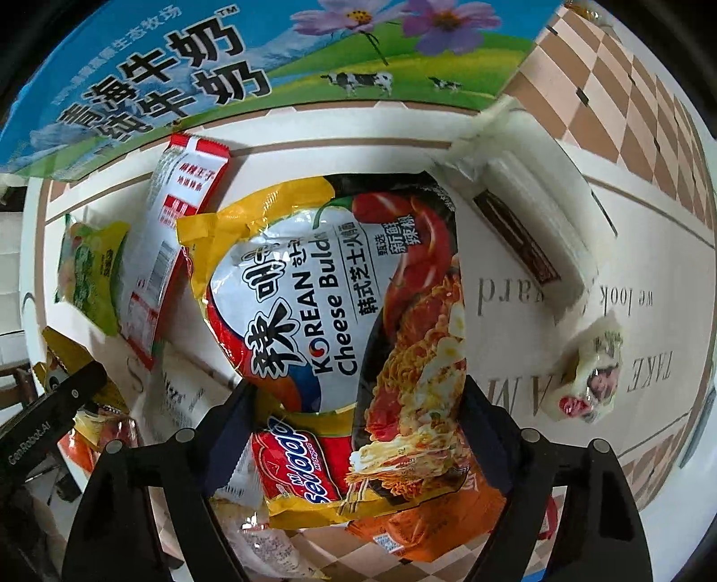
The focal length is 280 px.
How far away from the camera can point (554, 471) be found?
0.161ft

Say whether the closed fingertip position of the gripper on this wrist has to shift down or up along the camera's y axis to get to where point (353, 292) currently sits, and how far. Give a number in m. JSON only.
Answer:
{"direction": "up", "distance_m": 0.040}

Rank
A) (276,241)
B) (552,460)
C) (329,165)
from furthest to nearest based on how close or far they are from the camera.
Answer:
(329,165) → (276,241) → (552,460)

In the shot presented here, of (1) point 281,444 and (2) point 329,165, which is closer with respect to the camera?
(1) point 281,444

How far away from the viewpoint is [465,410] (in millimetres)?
81

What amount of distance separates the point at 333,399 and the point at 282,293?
1.37 inches

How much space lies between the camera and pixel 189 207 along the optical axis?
11.0cm

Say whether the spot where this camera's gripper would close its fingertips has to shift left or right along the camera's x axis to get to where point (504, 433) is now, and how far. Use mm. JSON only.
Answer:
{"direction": "right", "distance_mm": 40}

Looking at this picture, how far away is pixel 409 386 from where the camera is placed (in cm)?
8.0

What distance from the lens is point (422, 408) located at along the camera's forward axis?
0.080 meters

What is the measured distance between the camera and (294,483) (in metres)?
0.087

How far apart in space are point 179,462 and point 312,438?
43mm

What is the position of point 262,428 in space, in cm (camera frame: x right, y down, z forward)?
(-3.2, 4.2, 8.4)

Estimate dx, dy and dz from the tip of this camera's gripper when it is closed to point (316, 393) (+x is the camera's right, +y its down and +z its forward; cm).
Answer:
(-1.3, -1.0, -4.9)

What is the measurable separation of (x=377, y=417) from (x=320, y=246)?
0.054 metres

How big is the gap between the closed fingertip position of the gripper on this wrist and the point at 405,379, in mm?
53

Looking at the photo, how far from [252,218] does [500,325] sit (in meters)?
0.116

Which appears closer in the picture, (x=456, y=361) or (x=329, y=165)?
(x=456, y=361)

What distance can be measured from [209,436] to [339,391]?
41mm

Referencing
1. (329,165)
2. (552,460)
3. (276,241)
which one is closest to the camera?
(552,460)

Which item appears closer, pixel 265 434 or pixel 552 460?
pixel 552 460

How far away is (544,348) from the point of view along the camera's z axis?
0.120m

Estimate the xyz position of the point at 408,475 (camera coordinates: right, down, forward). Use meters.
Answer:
(0.019, 0.063, 0.087)

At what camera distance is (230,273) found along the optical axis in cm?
7.8

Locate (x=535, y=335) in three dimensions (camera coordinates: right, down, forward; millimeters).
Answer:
(91, 15, 120)

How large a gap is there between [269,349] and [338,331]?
21mm

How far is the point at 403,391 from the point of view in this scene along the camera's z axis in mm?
80
